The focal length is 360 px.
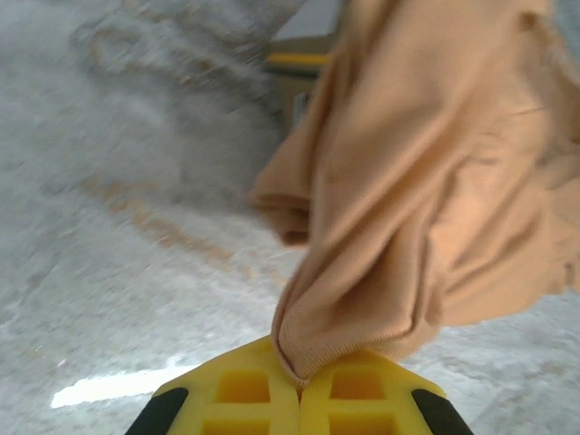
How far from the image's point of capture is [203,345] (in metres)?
0.170

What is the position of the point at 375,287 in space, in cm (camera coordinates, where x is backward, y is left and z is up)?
(-7.6, -1.8, -1.5)

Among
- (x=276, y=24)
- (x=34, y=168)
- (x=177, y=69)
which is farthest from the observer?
(x=276, y=24)

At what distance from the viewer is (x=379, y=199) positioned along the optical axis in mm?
78

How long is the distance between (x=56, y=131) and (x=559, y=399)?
1.518 ft

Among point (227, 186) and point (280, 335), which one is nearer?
point (280, 335)

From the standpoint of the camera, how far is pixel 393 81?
83mm

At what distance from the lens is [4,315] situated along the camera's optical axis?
5.25 inches

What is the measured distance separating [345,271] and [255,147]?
0.393 feet

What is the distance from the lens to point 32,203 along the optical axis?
0.447 ft

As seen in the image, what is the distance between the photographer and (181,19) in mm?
160

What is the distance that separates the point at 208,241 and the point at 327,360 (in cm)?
11.0

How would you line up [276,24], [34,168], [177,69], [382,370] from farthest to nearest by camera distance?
1. [276,24]
2. [177,69]
3. [34,168]
4. [382,370]

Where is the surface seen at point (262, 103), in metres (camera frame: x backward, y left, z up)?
(-0.181, 0.014, 0.058)

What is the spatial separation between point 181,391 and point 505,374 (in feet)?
1.066

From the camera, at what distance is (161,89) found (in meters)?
0.157

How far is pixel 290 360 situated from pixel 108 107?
13.1cm

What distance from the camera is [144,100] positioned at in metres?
0.154

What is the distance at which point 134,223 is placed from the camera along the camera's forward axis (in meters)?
0.154

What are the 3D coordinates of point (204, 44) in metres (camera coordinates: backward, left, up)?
(-0.166, 0.040, 0.081)

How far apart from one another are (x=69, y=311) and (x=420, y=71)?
15.2 cm

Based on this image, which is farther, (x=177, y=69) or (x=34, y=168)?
(x=177, y=69)
